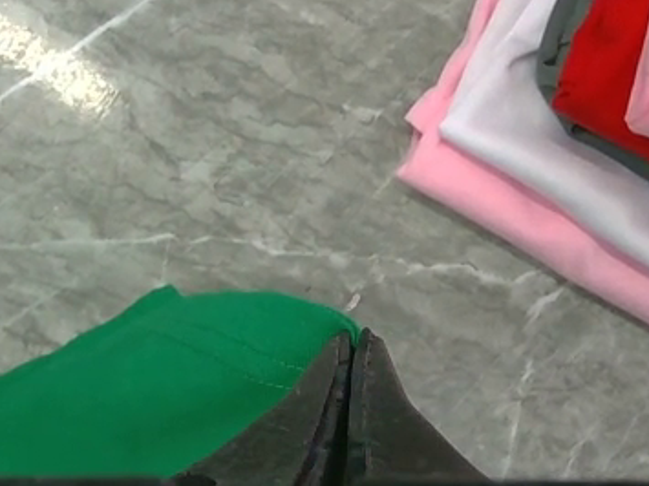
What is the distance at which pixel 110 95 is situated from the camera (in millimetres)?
305

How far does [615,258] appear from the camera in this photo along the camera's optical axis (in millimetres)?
314

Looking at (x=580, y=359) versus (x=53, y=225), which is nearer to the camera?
(x=53, y=225)

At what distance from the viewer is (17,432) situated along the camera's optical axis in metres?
0.293

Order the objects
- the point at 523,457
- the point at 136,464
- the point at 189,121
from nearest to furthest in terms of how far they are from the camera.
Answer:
1. the point at 136,464
2. the point at 189,121
3. the point at 523,457

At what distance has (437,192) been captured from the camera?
0.310 meters

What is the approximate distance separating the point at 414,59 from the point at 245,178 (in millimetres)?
93

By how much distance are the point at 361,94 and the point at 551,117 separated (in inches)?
3.28

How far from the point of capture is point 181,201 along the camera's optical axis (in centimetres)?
30.9

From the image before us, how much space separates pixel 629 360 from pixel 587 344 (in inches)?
0.98

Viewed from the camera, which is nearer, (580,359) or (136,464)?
(136,464)

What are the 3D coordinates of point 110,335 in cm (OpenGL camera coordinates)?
(-8.7, -3.8, -30.0)

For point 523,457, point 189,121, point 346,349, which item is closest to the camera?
point 346,349

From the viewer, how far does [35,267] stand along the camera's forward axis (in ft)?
0.984

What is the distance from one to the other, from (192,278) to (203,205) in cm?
3.1

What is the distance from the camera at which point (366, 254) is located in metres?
0.322

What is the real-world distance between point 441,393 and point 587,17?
17.3 cm

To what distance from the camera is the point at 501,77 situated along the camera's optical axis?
0.295 meters

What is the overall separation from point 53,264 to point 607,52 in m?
0.231

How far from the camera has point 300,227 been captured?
0.317 m

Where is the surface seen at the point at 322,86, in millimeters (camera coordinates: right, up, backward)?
(0, 68, -318)

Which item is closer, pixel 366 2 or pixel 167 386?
pixel 167 386

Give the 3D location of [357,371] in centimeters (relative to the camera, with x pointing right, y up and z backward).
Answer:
(0.6, -2.2, -12.0)
